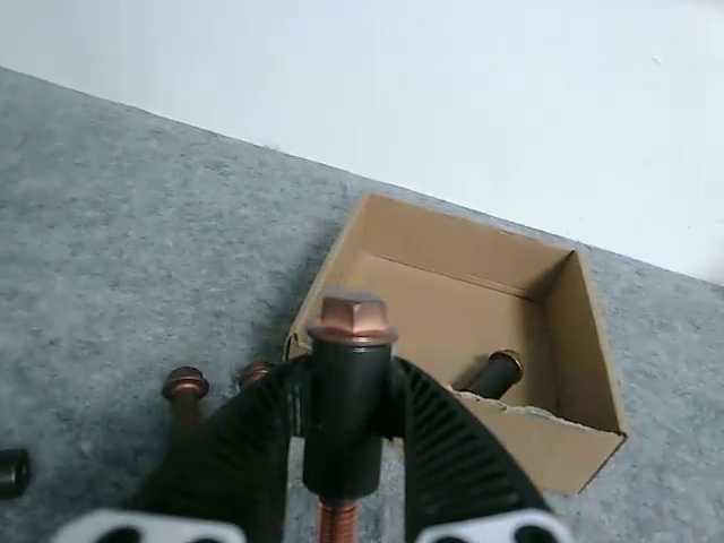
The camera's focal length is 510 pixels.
By my estimate, pixel (37,275) is 29.3cm from the camera.
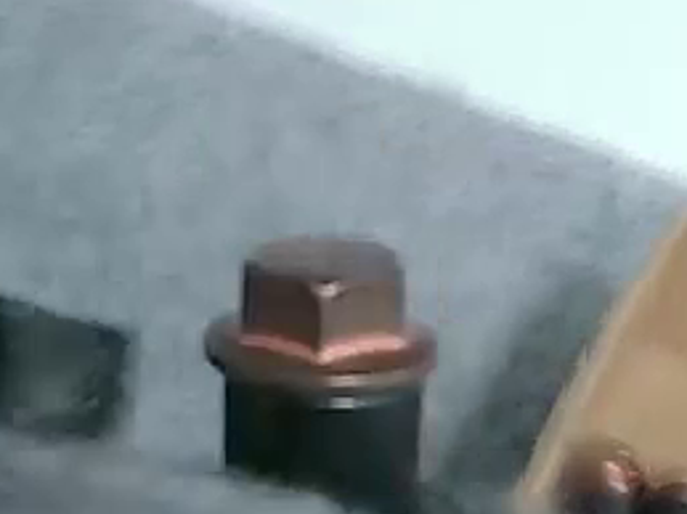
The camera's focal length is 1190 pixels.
By my estimate, pixel (155,324) is 34.5cm from the camera.
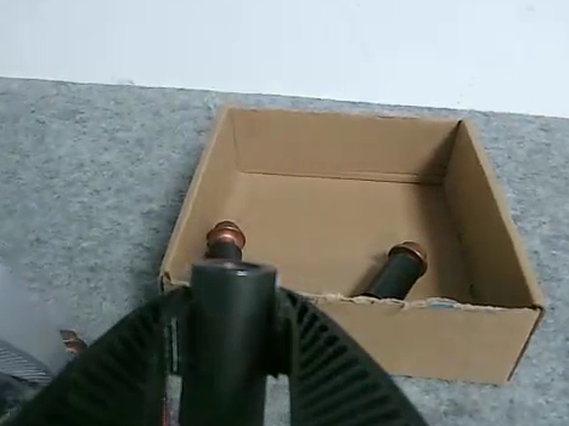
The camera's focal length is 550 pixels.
By my estimate, pixel (410,234) is 33.0cm from the camera.
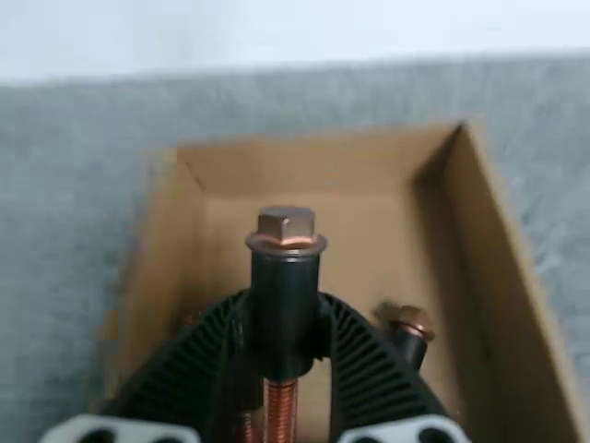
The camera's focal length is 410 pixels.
By my estimate, pixel (212,211) is 25.6cm from the camera.
